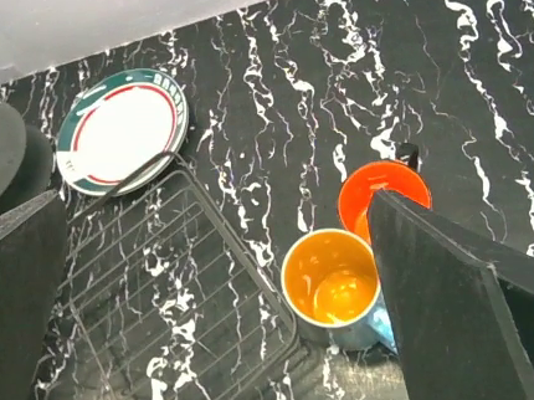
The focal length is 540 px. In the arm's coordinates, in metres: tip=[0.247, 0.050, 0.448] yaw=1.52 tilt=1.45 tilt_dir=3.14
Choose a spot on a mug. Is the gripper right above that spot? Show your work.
Mug: at (328, 273)
Where the gripper would land: (380, 389)
Error right in the picture ≈ -0.025 m
Error up in the picture ≈ 0.090 m
Picture right, in the arm's axes = (cos(yaw), sin(yaw)) = (cos(1.52), sin(1.52)) = (0.051, 0.999)
Picture up, in the arm's axes = (-sin(yaw), cos(yaw)) = (-0.999, 0.051)
Move = error right · picture right + error up · picture up = -0.025 · (0.051, 0.999) + 0.090 · (-0.999, 0.051) = (-0.091, -0.020) m
New position = tip + move = (0.247, 0.050) + (-0.091, -0.020) = (0.156, 0.030) m
Length of the move = √((-0.091)² + (-0.020)²) = 0.093 m
Lined up (within 0.02 m)? 0.093 ≥ 0.02, so no
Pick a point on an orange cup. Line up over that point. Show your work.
Orange cup: at (384, 174)
Where the gripper would land: (380, 389)
Error right in the picture ≈ 0.041 m
Error up in the picture ≈ 0.178 m
Picture right, in the arm's axes = (cos(yaw), sin(yaw)) = (cos(1.52), sin(1.52)) = (0.051, 0.999)
Picture up, in the arm's axes = (-sin(yaw), cos(yaw)) = (-0.999, 0.051)
Move = error right · picture right + error up · picture up = 0.041 · (0.051, 0.999) + 0.178 · (-0.999, 0.051) = (-0.176, 0.050) m
New position = tip + move = (0.247, 0.050) + (-0.176, 0.050) = (0.071, 0.100) m
Length of the move = √((-0.176)² + 0.050²) = 0.183 m
Already lined up (within 0.02 m)? 0.183 ≥ 0.02, so no
